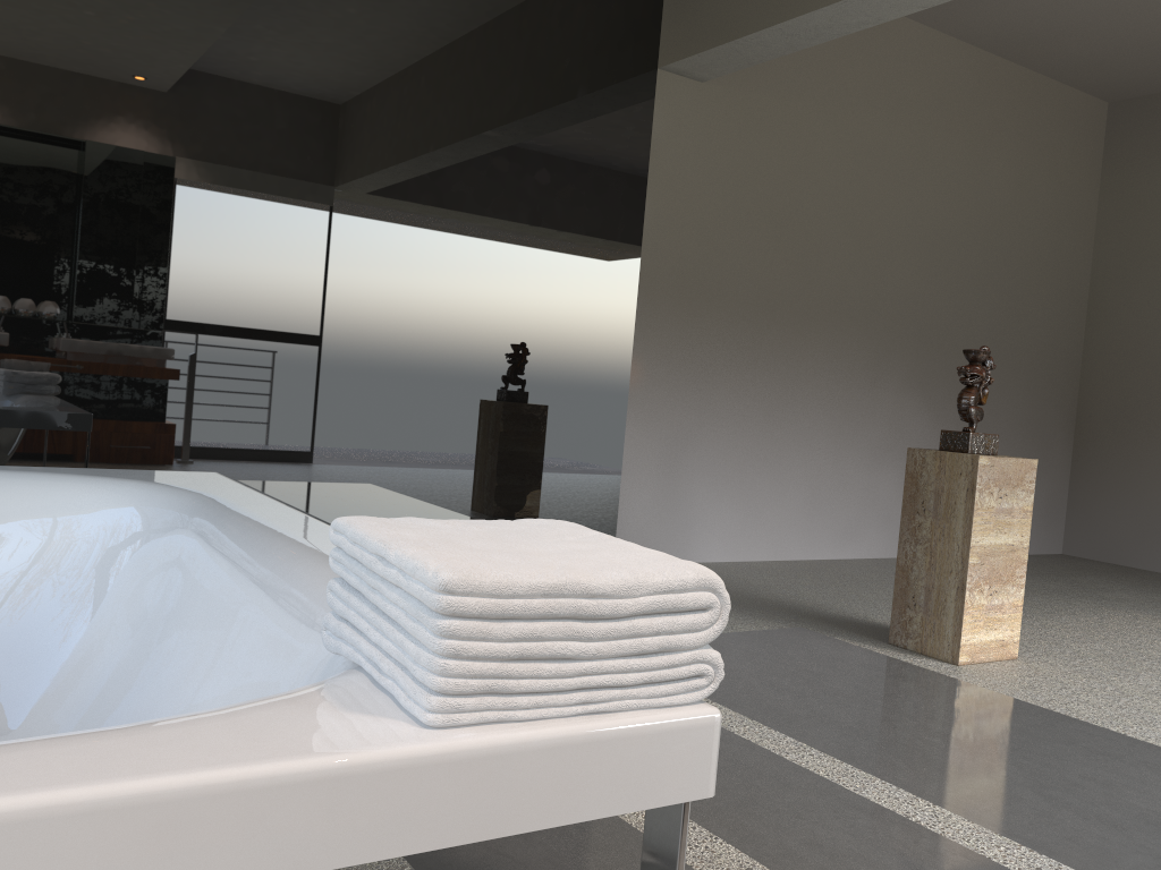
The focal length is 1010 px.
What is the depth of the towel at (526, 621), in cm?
101.3
